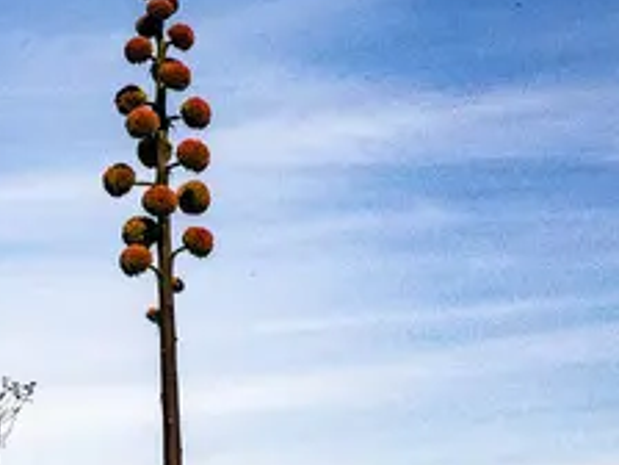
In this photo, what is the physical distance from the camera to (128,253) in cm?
1367

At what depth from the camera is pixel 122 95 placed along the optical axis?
14261 millimetres

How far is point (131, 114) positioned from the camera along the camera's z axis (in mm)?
13987

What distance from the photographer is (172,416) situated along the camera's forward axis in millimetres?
13777

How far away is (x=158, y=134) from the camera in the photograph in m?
14.1

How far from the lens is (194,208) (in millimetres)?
14075

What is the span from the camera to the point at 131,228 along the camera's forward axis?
1387cm
